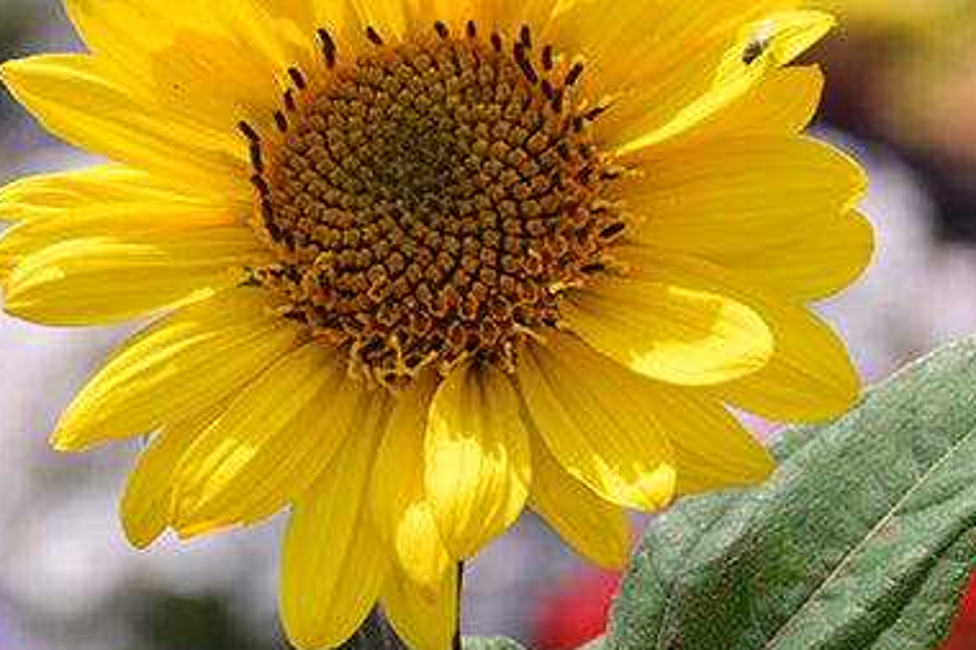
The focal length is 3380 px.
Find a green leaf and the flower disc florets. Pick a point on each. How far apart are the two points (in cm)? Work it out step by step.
Green leaf: at (838, 569), depth ≈ 51.4 cm
Flower disc florets: at (432, 201), depth ≈ 51.3 cm
Gap in the image plane ≈ 8.3 cm
Depth gap = 51.4 − 51.3 = 0.1 cm
Straight-line distance = √(gap in the image plane² + depth gap²) = √(8.3² + 0.1²) = 8.3 cm
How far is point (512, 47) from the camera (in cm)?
51.5
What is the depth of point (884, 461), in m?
0.52
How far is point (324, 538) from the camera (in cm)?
48.6
